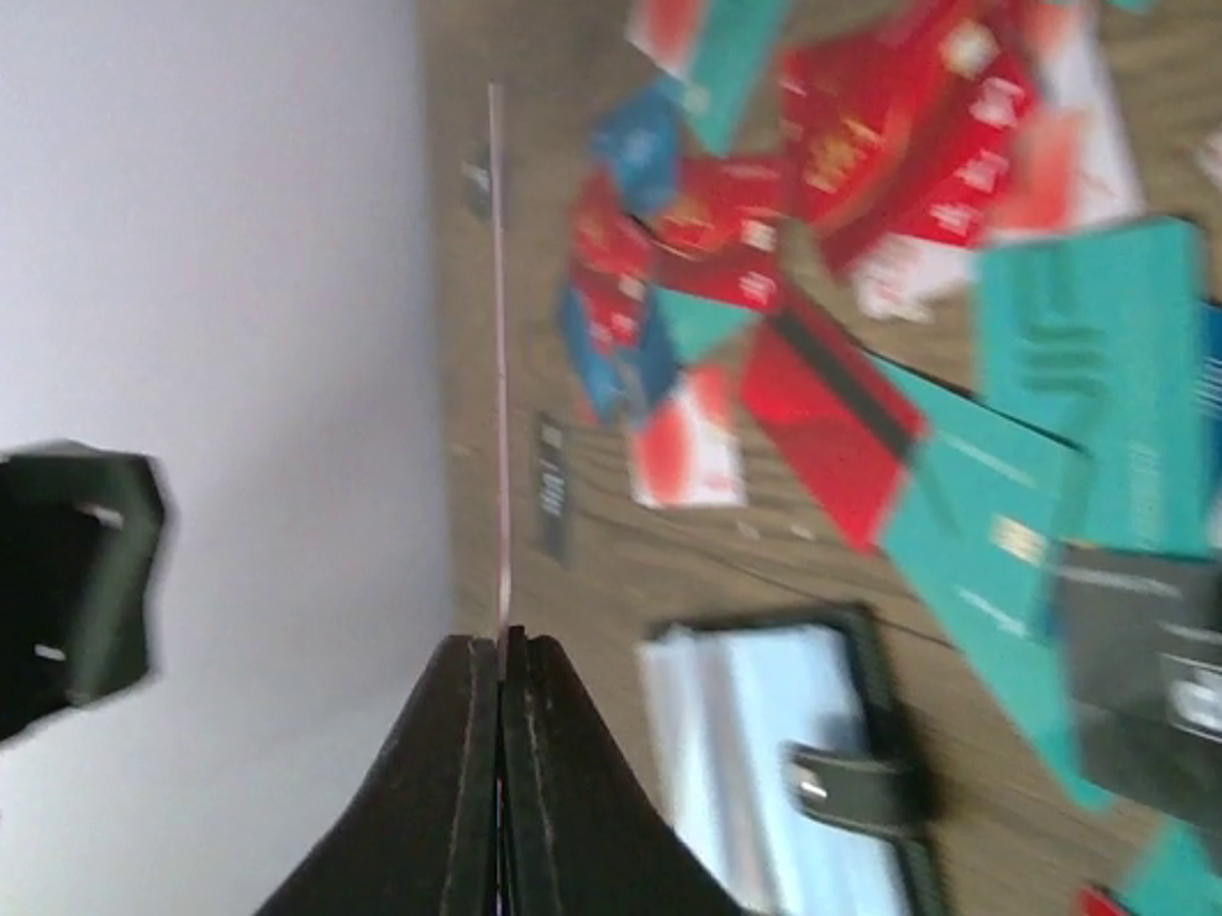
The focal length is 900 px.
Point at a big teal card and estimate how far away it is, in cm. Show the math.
Pixel: (1091, 346)
Edge pixels: (1087, 235), (1097, 544)
Span in the image = √((1097 − 1087)² + (544 − 235)²) = 309 px
Physical span ≈ 6.9 cm
Depth = focal length × physical span ÷ span in the image = 900 × 6.9 ÷ 309 = 20.1 cm
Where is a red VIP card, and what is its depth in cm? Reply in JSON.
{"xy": [836, 420], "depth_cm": 28.4}
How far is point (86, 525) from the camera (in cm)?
21.7
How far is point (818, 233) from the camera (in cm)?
28.8
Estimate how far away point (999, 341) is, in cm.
22.3
